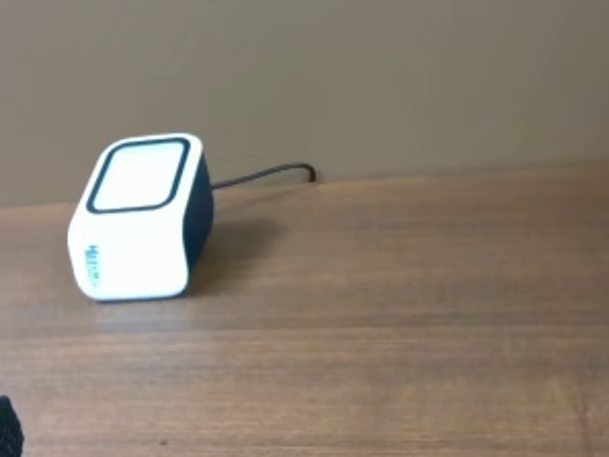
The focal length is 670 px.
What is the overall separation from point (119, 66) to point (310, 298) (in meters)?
0.304

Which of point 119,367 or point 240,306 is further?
point 240,306

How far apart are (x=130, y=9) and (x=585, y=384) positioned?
0.477 metres

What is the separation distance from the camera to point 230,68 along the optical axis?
60.4cm

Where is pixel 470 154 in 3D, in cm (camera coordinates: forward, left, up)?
(60.7, -15.5, 6.9)

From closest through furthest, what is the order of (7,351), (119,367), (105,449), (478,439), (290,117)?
(478,439) → (105,449) → (119,367) → (7,351) → (290,117)

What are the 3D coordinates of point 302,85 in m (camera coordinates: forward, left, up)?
(0.601, 0.001, 0.131)

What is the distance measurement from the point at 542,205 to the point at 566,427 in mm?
244

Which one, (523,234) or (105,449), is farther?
(523,234)

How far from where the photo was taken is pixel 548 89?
0.565m

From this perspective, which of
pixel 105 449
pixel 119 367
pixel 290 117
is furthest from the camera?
pixel 290 117

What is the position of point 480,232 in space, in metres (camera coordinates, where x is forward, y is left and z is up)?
(0.511, -0.138, -0.003)

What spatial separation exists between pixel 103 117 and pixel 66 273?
0.549 feet

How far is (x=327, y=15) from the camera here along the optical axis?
56.5 cm

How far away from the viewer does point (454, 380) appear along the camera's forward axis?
375mm

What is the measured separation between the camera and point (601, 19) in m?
0.530

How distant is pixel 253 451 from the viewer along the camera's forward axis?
354mm

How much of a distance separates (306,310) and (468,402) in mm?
139

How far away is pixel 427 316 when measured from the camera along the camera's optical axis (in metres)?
0.430

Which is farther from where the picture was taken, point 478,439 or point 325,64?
point 325,64

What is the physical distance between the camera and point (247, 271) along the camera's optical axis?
51.8cm

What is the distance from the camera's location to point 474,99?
1.906 ft

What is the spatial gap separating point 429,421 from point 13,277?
38.4 cm
